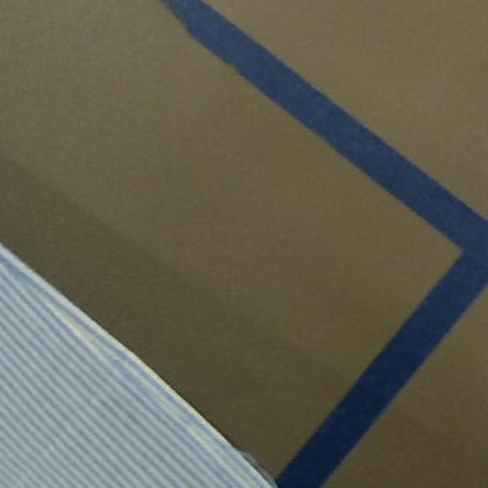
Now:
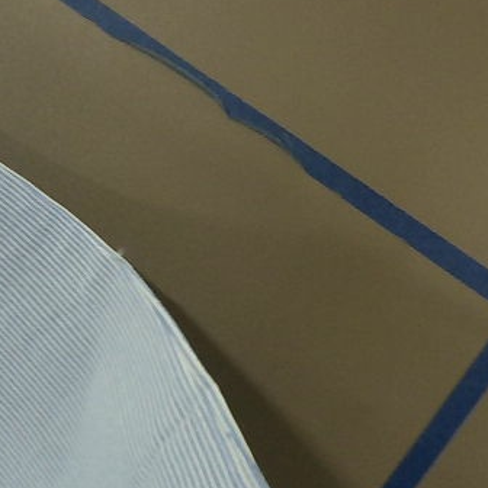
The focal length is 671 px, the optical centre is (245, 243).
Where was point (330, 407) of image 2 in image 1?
[199, 374]
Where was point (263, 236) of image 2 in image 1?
[122, 122]
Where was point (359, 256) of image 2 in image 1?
[257, 157]
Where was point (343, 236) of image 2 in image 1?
[236, 127]
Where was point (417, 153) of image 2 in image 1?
[350, 14]
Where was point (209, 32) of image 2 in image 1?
out of view
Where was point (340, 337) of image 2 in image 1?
[221, 273]
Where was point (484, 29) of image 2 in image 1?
out of view
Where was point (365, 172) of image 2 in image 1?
[274, 37]
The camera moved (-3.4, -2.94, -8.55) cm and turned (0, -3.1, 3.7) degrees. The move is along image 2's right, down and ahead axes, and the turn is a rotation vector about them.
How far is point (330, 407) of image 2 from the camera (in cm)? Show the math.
In image 1: (199, 374)
Lens distortion: small
Without the rotation = (199, 374) rotated by (0, 3.1, -3.7) degrees = (244, 375)
Shift in x = 244 - 330 = -86 px
Pixels from centre = 244 - 245 = -1 px
Depth = (focal length · move right - pixels from centre · move ahead) / shift = (671 · (-3.4) - (-1) · (-8.55)) / (-86) = (-2281.4 - 8.55) / (-86) = -2289.95 / (-86) = 26.6 cm
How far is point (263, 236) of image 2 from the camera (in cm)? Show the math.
In image 1: (122, 122)
Lens distortion: small
Without the rotation = (122, 122) rotated by (0, 3.1, -3.7) degrees = (152, 130)
Shift in x = 152 - 263 = -111 px
Pixels from centre = 152 - 245 = -93 px
Depth = (focal length · move right - pixels from centre · move ahead) / shift = (671 · (-3.4) - (-93) · (-8.55)) / (-111) = (-2281.4 - 795.15) / (-111) = -3076.55 / (-111) = 27.7 cm
